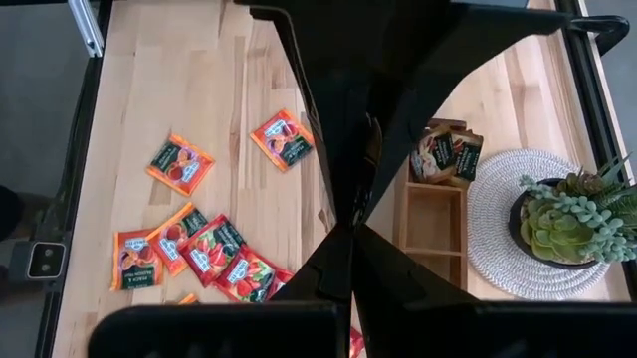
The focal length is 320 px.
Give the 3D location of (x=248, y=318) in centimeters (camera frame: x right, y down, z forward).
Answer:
(-0.8, 1.5, 3.5)

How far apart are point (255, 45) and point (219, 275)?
1.140ft

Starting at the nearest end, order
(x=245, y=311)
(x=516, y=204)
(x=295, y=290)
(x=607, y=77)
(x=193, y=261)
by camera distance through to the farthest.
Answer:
1. (x=245, y=311)
2. (x=295, y=290)
3. (x=516, y=204)
4. (x=193, y=261)
5. (x=607, y=77)

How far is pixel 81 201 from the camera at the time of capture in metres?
0.449

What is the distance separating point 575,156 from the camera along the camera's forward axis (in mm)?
442

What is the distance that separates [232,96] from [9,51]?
0.382 m

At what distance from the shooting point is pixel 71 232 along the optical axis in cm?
43.8

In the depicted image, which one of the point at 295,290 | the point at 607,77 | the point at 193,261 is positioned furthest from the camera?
the point at 607,77

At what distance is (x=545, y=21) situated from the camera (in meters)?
0.075

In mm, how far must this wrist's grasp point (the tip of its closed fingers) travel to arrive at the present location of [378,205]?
333

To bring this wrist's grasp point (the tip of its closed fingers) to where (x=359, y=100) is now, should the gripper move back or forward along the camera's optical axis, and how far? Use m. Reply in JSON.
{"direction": "back", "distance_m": 0.021}

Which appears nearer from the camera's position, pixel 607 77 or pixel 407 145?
pixel 407 145

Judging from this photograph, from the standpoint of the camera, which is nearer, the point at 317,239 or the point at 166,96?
the point at 317,239

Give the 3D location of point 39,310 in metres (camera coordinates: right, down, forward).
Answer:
(-0.370, 0.171, 0.414)

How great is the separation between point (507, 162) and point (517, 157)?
0.016 m

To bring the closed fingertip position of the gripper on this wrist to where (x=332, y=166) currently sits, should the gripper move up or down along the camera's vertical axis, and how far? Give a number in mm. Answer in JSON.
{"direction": "up", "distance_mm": 22}

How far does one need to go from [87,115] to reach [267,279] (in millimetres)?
370

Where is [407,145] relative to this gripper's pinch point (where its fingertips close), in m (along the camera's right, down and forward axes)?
(0.015, -0.029, -0.010)

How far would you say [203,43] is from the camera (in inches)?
20.06

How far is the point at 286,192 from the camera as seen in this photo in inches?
17.47

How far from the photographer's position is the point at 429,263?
0.406m

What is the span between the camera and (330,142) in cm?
9.3

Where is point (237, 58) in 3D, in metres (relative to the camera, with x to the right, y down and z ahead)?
(-0.137, -0.187, 0.501)

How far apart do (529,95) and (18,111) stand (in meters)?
0.767

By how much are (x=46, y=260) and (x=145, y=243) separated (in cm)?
11.2

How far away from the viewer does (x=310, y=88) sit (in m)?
0.082

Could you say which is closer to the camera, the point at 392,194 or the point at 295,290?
the point at 295,290
